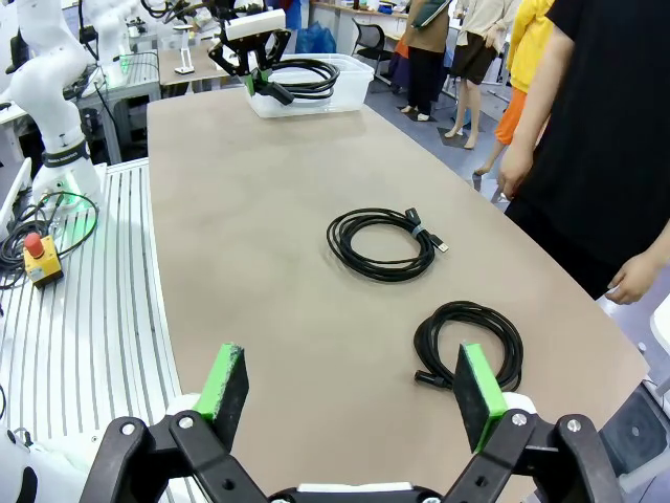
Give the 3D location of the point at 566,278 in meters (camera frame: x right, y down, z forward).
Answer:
(0.386, 0.028, 0.554)

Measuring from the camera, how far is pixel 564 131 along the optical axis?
0.574 metres

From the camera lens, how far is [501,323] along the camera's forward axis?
17.62 inches

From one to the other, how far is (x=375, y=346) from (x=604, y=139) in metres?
0.517

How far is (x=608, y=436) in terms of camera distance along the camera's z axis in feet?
2.573

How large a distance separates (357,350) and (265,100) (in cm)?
67.1

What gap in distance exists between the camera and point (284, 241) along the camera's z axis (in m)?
0.556

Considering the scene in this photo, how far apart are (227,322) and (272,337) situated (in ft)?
0.197

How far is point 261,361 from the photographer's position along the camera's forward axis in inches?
15.99

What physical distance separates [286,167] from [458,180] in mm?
349

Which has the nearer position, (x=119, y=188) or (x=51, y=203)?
(x=51, y=203)

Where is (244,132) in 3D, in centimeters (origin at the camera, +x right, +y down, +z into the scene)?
(-21.1, -29.6, 82.2)

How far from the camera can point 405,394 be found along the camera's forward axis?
0.389 m

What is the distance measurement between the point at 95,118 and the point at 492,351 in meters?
2.823

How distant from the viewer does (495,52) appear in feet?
8.346

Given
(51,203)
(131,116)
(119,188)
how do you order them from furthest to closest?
(131,116) > (119,188) > (51,203)

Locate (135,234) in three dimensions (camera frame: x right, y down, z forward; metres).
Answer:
(-0.445, -0.060, 0.760)

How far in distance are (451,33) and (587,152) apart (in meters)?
3.181

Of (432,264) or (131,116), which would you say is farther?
(131,116)

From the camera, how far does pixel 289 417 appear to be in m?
0.360

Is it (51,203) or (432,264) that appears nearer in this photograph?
(432,264)

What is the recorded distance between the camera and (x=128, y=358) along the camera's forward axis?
21.19 inches

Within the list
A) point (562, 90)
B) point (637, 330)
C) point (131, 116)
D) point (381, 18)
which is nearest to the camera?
point (562, 90)
